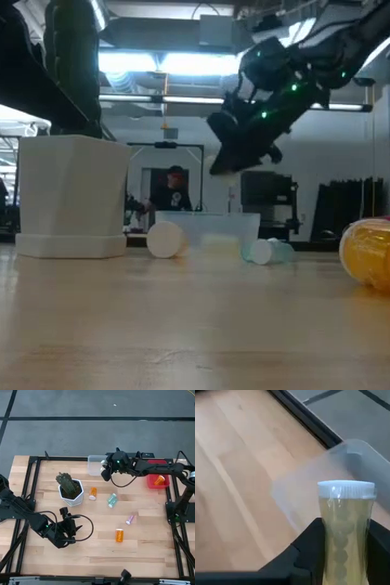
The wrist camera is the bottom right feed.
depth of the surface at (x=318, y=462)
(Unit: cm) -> About 30.6 centimetres.
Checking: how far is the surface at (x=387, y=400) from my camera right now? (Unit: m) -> About 1.695 metres.
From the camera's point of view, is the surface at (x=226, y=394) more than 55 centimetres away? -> No.
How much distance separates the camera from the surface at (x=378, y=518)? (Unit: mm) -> About 235 millimetres.
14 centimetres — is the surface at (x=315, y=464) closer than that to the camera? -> No.
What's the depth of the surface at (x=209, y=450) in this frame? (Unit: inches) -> About 13.7 inches.
